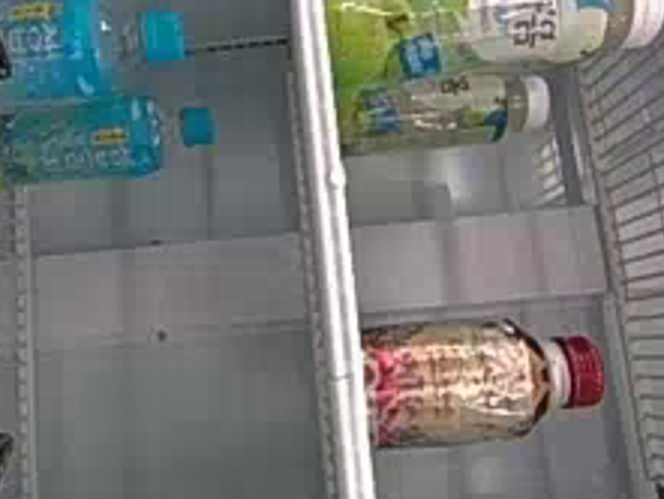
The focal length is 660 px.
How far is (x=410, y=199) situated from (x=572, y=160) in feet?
0.529

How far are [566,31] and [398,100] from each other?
0.534 ft

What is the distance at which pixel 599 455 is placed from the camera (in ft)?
2.076

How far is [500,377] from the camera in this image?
338mm

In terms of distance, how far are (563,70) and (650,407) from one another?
32.6 centimetres

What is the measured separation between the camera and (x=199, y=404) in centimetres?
61.6

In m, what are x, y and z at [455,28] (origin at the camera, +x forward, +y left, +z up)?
(0.340, -0.061, 0.112)

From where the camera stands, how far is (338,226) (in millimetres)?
298

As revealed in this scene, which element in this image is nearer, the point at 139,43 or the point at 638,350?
the point at 139,43

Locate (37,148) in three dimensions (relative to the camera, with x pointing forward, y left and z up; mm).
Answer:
(474, 225, 77)

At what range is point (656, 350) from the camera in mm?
619

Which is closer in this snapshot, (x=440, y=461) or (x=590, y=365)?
(x=590, y=365)

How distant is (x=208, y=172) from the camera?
663 millimetres

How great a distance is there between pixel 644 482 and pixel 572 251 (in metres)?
0.211

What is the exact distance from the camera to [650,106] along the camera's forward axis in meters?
0.585

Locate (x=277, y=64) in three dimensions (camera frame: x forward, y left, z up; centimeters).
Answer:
(67.1, 5.7, 19.1)

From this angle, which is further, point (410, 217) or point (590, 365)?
point (410, 217)

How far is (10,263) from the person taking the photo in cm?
60.8

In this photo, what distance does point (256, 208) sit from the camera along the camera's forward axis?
0.659 m

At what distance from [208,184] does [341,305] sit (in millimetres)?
401

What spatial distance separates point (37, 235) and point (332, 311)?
18.11 inches
